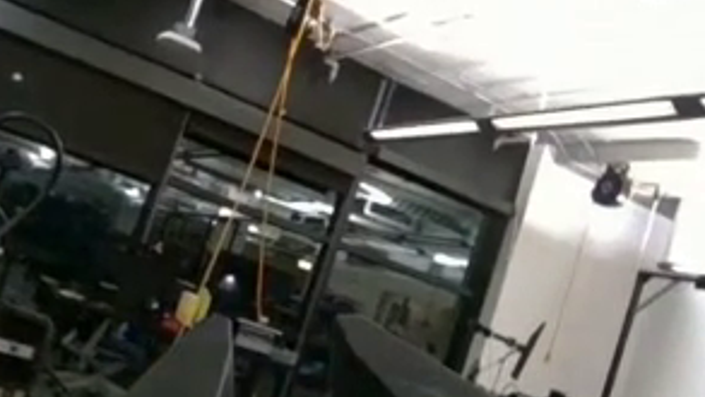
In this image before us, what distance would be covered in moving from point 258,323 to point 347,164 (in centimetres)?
116.0

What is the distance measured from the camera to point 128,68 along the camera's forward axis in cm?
450.6

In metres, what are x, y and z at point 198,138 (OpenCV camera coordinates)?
(-0.943, -0.366, 4.686)

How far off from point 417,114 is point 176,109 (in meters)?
1.578

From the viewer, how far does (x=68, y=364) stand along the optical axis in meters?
4.034

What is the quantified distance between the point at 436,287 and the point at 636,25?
220.7cm

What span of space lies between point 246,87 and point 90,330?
5.760ft

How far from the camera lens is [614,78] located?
4.170 metres

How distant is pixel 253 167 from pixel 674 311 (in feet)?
7.945

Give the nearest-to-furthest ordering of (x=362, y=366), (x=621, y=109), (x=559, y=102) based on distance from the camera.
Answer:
(x=362, y=366), (x=621, y=109), (x=559, y=102)

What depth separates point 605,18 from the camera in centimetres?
376.8

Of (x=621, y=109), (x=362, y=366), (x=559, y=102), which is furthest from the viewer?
(x=559, y=102)

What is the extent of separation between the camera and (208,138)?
15.464 ft

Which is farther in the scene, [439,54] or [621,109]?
[439,54]

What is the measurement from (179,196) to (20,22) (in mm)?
1350

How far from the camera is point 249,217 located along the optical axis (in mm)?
4808

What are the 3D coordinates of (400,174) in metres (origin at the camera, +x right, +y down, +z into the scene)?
(0.287, -0.155, 5.230)

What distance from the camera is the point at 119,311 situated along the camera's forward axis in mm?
4182

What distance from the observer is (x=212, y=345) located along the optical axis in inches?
3.55

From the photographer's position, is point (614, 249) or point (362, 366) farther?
point (614, 249)

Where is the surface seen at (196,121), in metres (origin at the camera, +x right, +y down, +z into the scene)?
(-0.957, -0.468, 4.682)

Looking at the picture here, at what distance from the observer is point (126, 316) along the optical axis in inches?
164.99
